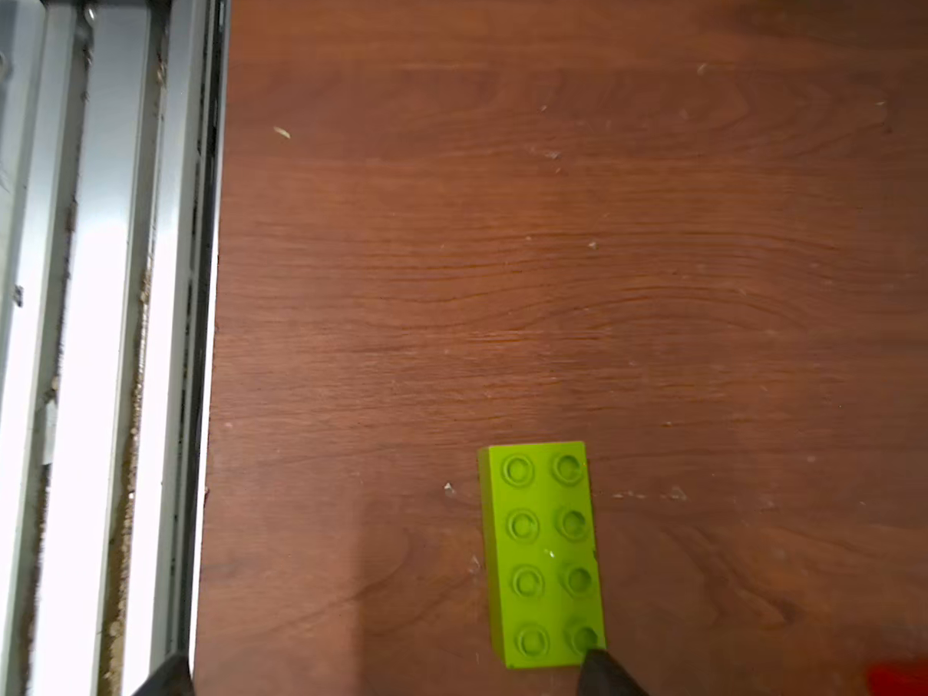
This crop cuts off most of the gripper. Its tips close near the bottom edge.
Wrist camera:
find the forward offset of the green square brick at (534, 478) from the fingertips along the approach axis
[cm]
Close to 7.2 centimeters.
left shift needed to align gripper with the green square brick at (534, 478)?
Nope.
